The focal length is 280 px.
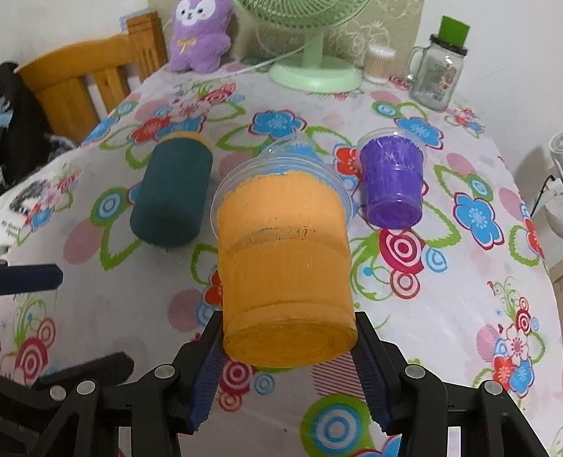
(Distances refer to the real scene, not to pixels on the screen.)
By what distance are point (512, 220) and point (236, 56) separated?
63.1 centimetres

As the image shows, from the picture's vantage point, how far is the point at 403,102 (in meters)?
0.44

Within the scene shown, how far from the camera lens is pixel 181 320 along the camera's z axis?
206mm

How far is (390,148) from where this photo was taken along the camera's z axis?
0.24 metres

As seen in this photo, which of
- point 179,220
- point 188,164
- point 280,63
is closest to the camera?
point 179,220

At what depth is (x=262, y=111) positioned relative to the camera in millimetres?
388

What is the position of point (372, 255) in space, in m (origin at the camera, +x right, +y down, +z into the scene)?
(0.084, 0.025, 0.245)

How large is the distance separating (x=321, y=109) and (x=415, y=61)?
31.2cm

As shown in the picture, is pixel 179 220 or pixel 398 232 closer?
pixel 179 220

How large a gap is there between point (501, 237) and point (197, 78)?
579 mm

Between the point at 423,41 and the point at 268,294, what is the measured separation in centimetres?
63.3

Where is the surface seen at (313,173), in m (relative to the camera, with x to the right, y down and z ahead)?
(0.015, -0.026, 0.129)

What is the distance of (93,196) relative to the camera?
28.8 centimetres

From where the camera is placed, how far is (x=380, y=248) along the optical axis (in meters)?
0.25

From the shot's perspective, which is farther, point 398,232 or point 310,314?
point 398,232

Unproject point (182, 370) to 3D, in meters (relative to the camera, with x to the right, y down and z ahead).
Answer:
(-0.032, 0.044, 0.075)

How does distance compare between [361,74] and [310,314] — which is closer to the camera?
[310,314]

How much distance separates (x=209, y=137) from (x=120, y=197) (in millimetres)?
139

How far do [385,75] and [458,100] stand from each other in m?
0.19

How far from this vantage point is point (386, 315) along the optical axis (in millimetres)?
211

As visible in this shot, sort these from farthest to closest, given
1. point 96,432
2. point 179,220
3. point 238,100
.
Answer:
point 238,100 > point 179,220 > point 96,432

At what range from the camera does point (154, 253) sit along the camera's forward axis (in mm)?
243

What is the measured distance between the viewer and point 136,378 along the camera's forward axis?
0.571 ft
